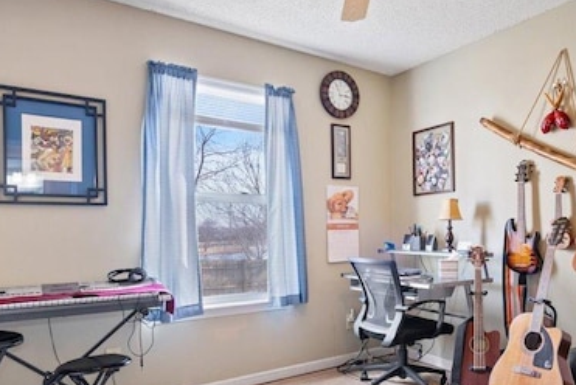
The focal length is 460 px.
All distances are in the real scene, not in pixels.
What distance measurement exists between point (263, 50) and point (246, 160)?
2.92 ft

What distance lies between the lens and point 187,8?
3.36 metres

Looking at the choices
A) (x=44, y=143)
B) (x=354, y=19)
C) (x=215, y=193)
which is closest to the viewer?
(x=354, y=19)

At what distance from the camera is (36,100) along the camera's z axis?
121 inches

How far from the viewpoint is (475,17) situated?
317 cm

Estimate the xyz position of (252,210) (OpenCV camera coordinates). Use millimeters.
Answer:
(-255, 152, 3790)

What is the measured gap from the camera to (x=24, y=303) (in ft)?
8.13

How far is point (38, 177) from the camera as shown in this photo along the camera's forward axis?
10.0ft

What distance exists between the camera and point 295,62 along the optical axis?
400 cm

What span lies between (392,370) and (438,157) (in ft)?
5.96

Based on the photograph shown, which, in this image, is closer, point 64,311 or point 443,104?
point 64,311

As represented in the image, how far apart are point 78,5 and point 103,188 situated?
114cm

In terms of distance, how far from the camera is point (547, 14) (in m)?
3.00

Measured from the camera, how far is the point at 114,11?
3356 millimetres

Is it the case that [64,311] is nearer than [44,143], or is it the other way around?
[64,311]

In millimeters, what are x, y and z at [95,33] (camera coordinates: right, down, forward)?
(-1176, -994, 3293)

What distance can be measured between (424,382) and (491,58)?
8.16 ft

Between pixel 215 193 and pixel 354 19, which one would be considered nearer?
pixel 354 19

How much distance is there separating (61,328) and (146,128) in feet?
4.43

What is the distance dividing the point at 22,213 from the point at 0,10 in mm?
1162

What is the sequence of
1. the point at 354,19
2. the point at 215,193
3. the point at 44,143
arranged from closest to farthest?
the point at 354,19
the point at 44,143
the point at 215,193

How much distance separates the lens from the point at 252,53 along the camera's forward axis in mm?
3820

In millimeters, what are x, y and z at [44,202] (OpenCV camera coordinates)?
(-1399, 75, 3044)
